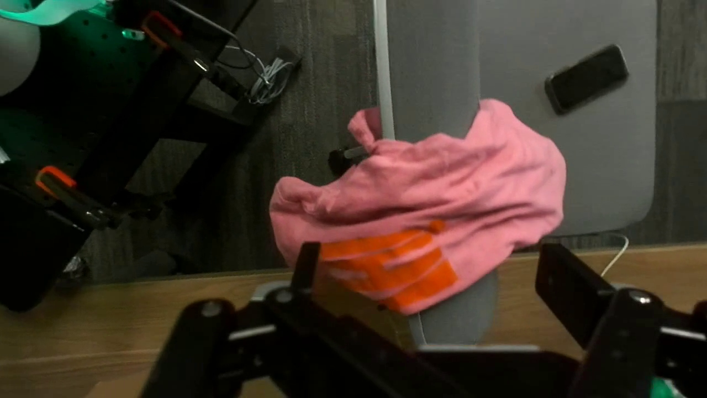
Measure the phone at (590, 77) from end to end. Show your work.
Real size ≈ 16.0 cm
Opposite edges: (548, 99), (624, 61)
Size in pixels = sqrt((624 - 548)^2 + (99 - 61)^2) = 85 px
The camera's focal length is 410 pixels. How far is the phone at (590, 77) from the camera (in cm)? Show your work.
Depth = focal length * real size / size in pixels = 410 * 16.0 / 85 = 77.2 cm
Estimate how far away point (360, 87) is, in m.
1.32
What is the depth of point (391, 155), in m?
0.27
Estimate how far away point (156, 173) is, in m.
1.29
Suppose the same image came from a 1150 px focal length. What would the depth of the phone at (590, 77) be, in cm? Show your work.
Depth = focal length * real size / size in pixels = 1150 * 16.0 / 85 = 216.5 cm
